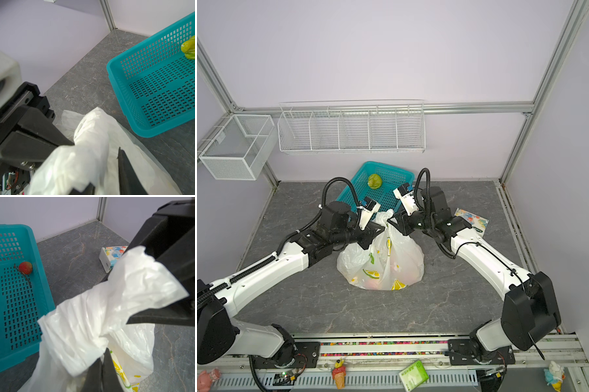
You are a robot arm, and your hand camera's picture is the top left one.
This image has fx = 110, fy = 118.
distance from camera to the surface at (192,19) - 31 cm
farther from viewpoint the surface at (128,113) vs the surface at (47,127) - the surface at (128,113)
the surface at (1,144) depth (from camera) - 10 cm
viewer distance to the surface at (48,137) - 11 cm
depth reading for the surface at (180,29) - 32 cm
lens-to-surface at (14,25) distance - 49 cm
